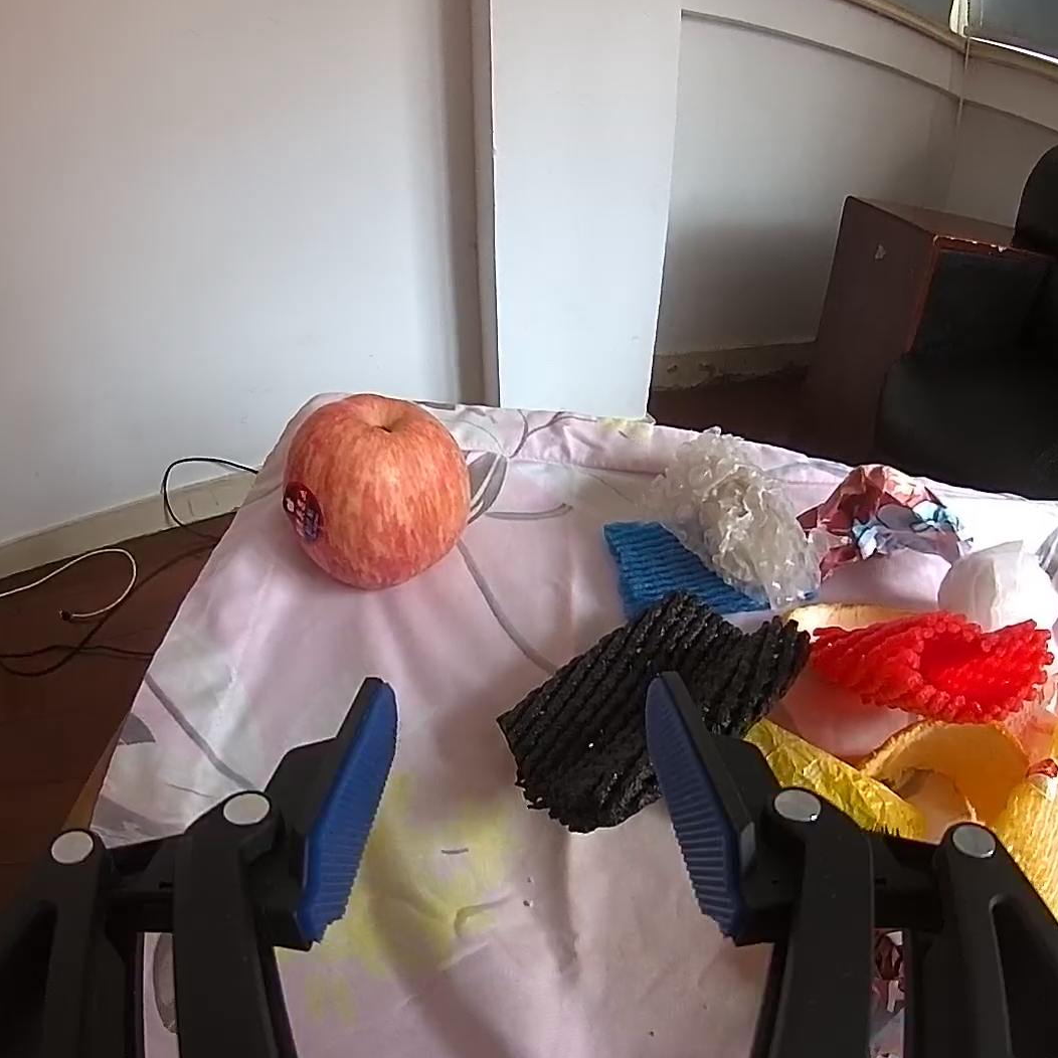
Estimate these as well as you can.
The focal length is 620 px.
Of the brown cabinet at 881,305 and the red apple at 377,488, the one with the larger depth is the brown cabinet.
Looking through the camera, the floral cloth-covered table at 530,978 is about 15.3 cm away.
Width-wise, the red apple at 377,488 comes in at 7.7 cm.
